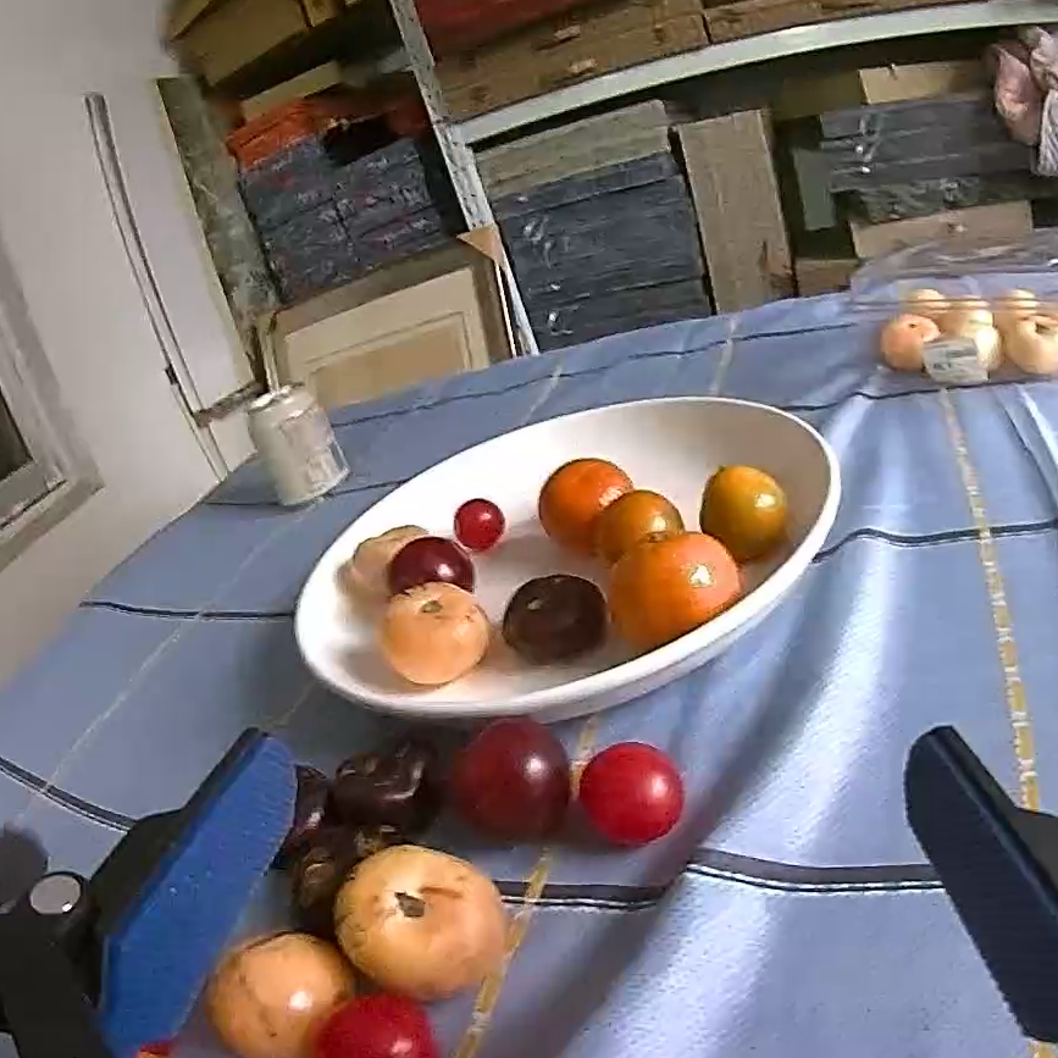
### Do you know how wide the red plum at x=513, y=776 is? Answer in a sentence.
To grasp the red plum at x=513, y=776, the gripper must open about 38 mm.

### Which object lies further away from the lens, the pale peach at x=420, y=919 or the dark purple fruit at x=555, y=618? Answer in a sentence.
Of the pale peach at x=420, y=919 and the dark purple fruit at x=555, y=618, the more remote from the camera is the dark purple fruit.

### How broad is the red tomato at x=631, y=793? Answer in a sentence.
The width across the red tomato at x=631, y=793 works out to 32 mm.

### how far is the white can at x=294, y=446 from the pale peach at x=420, y=919 in real life
Answer in a sentence.
The real-world distance between the pale peach at x=420, y=919 and the white can at x=294, y=446 is approximately 469 mm.

### distance from camera to the white bowl at x=774, y=439? Answer in a sentence.
The camera is separated from the white bowl at x=774, y=439 by 373 mm.

### Which is closer to where the photo was taken from, the white can at x=294, y=446 or the red tomato at x=631, y=793? Answer in a sentence.
Out of the white can at x=294, y=446 and the red tomato at x=631, y=793, closest to the camera is the red tomato.

